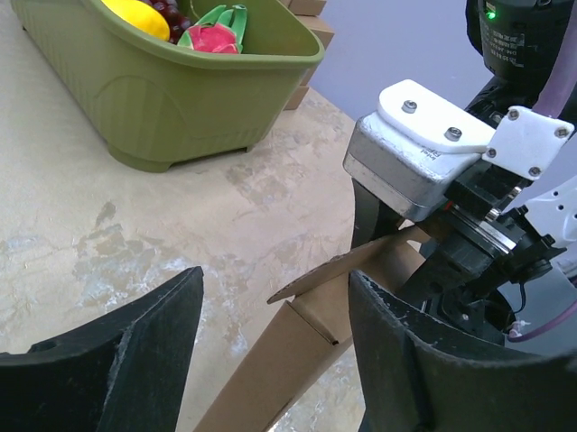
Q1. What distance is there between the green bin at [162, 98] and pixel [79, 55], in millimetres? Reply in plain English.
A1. The Euclidean distance from the green bin at [162, 98] to pixel [79, 55] measures 105 mm.

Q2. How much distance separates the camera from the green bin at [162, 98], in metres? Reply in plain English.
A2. The camera sees the green bin at [162, 98] at a depth of 0.329 m.

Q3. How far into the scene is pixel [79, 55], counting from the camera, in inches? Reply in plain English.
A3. From the lens, pixel [79, 55] is about 13.7 in away.

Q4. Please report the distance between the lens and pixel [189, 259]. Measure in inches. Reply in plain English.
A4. Seen from the camera, pixel [189, 259] lies at a depth of 14.5 in.

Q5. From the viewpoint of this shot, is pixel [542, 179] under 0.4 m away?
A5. No

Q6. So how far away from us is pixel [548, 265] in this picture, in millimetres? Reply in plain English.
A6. The depth of pixel [548, 265] is 440 mm.

